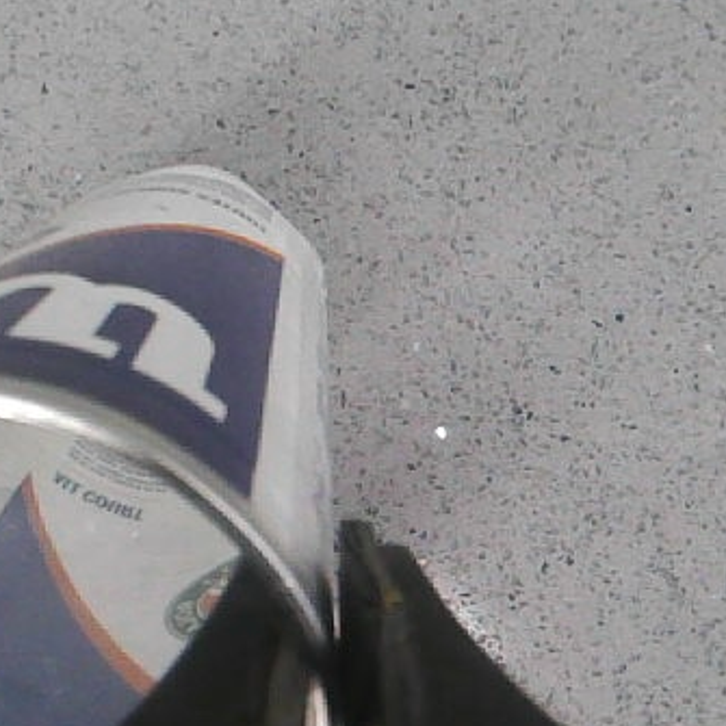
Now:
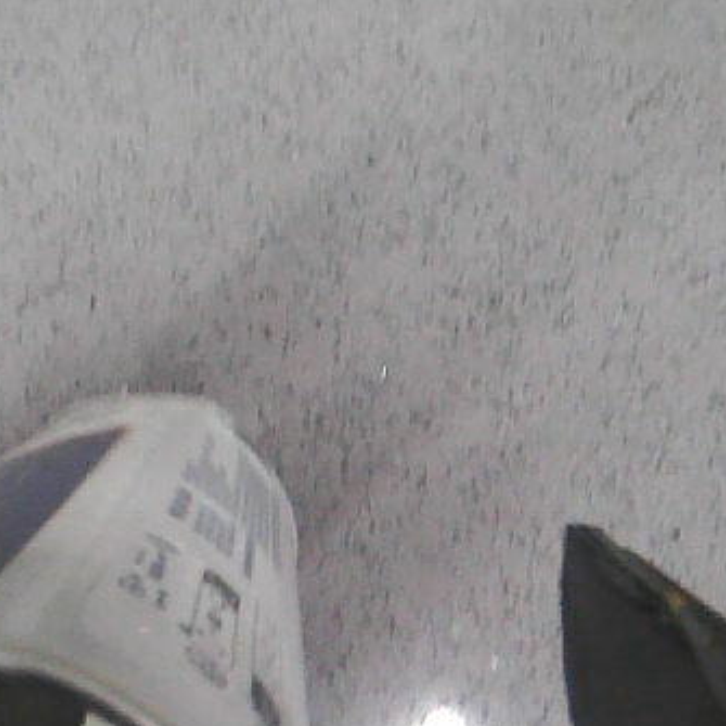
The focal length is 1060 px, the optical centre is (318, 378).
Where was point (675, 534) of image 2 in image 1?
[619, 320]
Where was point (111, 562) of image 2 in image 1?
moved
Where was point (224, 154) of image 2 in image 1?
out of view
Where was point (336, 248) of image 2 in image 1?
[290, 39]
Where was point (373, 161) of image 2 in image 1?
out of view
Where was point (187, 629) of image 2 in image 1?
moved
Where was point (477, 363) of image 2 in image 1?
[430, 154]
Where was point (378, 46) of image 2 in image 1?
out of view
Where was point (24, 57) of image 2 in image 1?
out of view
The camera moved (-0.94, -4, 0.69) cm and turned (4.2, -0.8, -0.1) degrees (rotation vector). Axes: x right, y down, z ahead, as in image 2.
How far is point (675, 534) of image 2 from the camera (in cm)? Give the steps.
Same point in image 1: (619, 320)
Lens distortion: small
Without the rotation = (619, 320) rotated by (-4.2, 0.8, 0.1) degrees = (635, 398)
Shift in y = 398 - 534 = -136 px
Pixels from centre = 398 - 378 = 20 px
Depth = (focal length * move down - pixels from centre * move ahead) / shift = (1060 * (-4) - 20 * 0.69) / (-136) = (-4240 - 13.8) / (-136) = -4253.8 / (-136) = 31.3 cm
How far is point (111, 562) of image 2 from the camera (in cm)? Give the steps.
Same point in image 1: it moved, so can't triangulate
Depth by eye ~ 13.0 cm
